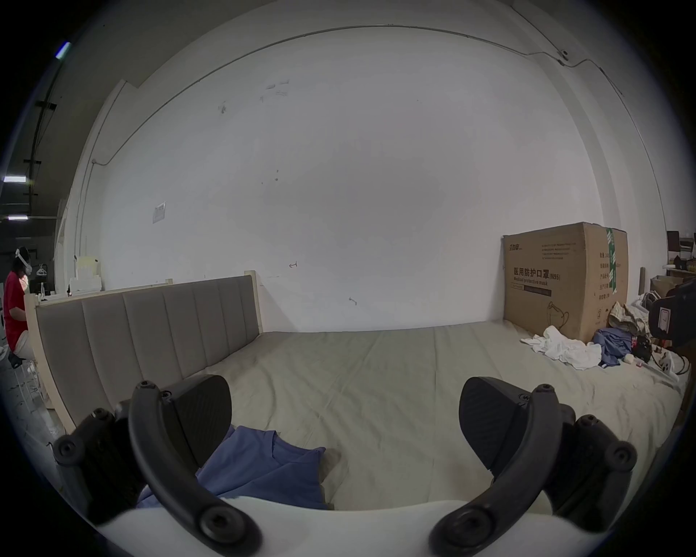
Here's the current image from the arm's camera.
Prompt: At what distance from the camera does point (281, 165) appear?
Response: Roughly 1128 millimeters.

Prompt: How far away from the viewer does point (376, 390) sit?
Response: Roughly 539 millimeters.

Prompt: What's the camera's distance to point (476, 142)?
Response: Roughly 947 millimeters.

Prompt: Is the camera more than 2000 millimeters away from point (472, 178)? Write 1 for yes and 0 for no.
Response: 0

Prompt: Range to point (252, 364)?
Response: Roughly 728 millimeters.

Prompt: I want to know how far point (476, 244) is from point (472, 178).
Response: Roughly 402 millimeters.

